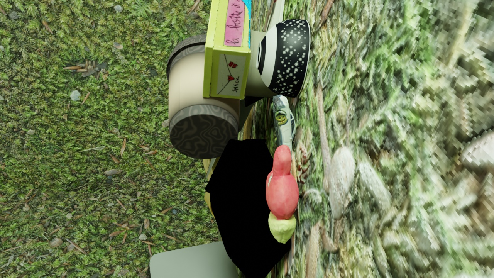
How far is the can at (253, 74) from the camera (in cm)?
69.3
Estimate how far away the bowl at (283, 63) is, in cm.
55.5
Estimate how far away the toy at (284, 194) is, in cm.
49.6
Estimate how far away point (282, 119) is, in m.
0.537
